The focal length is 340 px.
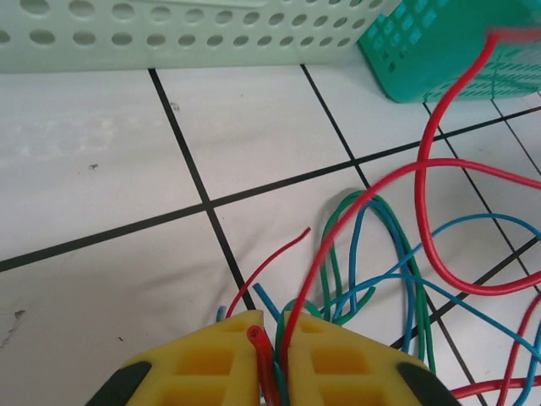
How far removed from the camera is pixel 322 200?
186 mm

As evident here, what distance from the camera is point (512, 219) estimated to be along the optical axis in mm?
246

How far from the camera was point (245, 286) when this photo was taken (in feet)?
0.489

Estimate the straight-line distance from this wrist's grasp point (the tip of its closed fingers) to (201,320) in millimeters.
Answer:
54

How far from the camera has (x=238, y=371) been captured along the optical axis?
62 mm

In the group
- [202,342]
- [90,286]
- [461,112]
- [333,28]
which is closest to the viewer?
[202,342]

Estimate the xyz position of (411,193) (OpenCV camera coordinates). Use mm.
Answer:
(93, -8, 217)

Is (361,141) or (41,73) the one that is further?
(361,141)

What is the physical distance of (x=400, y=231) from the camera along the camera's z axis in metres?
0.196

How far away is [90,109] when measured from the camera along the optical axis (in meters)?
0.152

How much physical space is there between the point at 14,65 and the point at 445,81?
0.770 feet

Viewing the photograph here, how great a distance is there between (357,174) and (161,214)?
0.119 meters

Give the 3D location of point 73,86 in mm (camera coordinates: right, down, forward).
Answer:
(-91, -55, 153)

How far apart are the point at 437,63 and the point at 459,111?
100 mm

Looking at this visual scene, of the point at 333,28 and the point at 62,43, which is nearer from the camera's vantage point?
the point at 62,43

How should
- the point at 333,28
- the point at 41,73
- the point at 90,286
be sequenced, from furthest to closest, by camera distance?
the point at 333,28 > the point at 41,73 > the point at 90,286

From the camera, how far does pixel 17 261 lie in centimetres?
12.0

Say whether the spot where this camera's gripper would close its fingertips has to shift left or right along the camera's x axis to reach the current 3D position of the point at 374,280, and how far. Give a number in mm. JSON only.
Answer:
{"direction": "right", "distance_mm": 54}

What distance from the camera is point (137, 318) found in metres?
0.129

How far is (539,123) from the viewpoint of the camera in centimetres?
33.3

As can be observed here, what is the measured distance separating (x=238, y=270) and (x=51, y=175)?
0.087 m

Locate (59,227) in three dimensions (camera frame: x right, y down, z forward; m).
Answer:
(-0.082, 0.009, 0.130)

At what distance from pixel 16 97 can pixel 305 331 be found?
0.152 meters

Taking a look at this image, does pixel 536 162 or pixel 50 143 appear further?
pixel 536 162

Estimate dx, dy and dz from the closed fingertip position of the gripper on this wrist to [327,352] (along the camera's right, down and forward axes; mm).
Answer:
(11, -3, -23)

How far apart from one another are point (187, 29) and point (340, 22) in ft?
0.297

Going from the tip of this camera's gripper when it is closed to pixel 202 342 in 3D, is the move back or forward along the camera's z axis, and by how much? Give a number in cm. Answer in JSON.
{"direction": "back", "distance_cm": 2.1}
